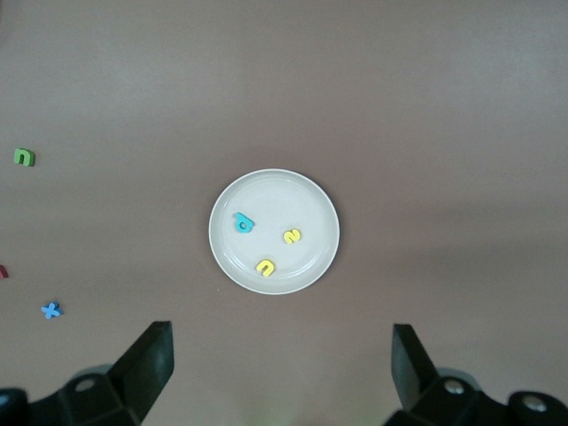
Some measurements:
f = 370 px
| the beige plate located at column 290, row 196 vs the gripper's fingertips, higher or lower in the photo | Higher. |
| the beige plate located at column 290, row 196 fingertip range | 16.3 inches. |
